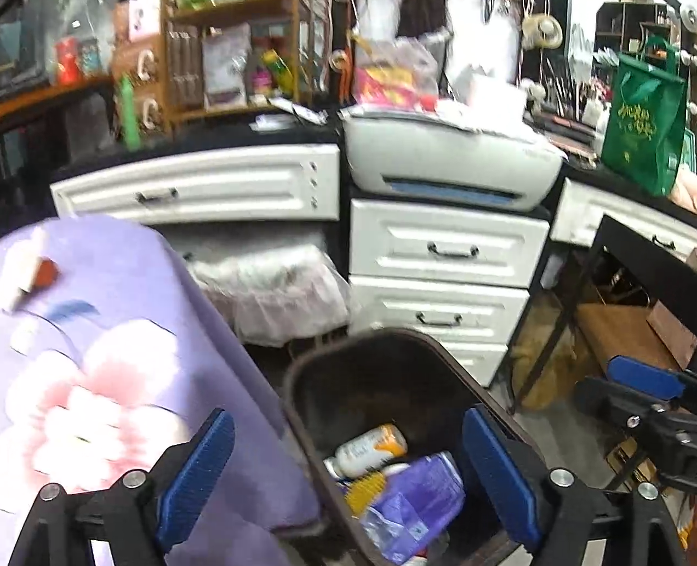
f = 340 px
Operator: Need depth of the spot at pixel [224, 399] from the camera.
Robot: around 7.4 inches
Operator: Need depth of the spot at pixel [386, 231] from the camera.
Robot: around 26.4 inches
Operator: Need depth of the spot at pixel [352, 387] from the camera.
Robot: around 18.0 inches
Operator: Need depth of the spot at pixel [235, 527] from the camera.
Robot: around 5.4 inches
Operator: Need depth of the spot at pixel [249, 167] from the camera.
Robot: around 23.8 inches
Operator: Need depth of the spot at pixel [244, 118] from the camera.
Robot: around 28.7 inches
